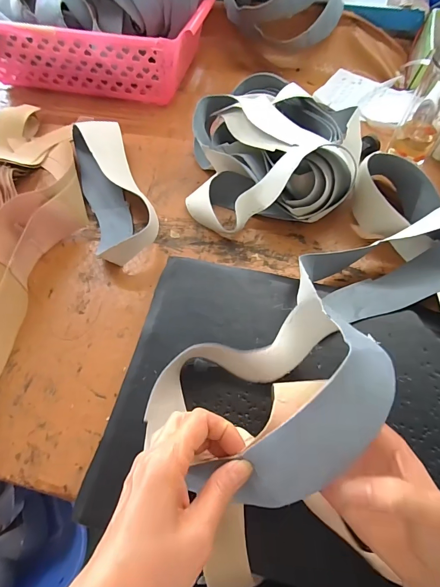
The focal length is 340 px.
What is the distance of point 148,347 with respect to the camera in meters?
0.40

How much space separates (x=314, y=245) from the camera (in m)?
0.49

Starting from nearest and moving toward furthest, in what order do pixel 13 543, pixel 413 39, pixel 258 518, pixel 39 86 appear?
pixel 258 518 < pixel 39 86 < pixel 413 39 < pixel 13 543

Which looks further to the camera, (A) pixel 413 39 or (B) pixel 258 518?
(A) pixel 413 39

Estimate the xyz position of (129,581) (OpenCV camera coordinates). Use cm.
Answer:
(-4.9, 15.4, 18.1)

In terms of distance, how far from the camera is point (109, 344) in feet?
1.37

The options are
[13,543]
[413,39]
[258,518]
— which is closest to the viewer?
[258,518]

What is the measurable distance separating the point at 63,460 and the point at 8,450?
0.200 feet

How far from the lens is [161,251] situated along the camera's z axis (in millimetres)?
485

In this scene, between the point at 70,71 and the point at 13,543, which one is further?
the point at 13,543

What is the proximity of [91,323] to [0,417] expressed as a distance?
0.458 feet

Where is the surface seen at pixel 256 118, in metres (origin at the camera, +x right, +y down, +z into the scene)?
(0.054, -0.258, 0.498)

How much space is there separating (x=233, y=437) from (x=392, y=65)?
2.689ft

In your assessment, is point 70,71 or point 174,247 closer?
point 174,247

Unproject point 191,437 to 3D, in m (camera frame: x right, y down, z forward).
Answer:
(-0.019, 0.096, 0.227)

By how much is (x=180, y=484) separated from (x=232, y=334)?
0.21 meters

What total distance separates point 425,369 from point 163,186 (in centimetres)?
44.6

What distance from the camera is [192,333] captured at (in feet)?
1.34

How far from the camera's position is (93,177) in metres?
0.54

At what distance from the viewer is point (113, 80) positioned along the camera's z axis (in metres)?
0.60

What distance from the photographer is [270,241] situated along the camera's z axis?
0.50 m

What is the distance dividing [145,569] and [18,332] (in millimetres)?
336

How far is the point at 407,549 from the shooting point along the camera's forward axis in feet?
0.79
